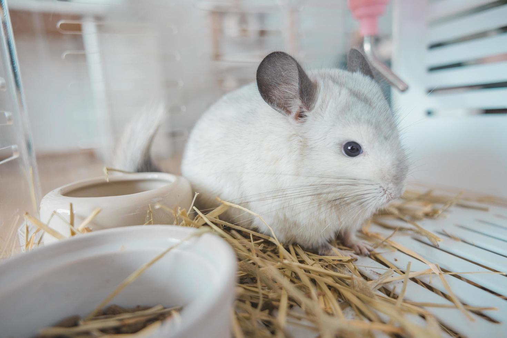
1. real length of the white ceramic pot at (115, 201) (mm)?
105 mm
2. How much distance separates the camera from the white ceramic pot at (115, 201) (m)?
0.258 m
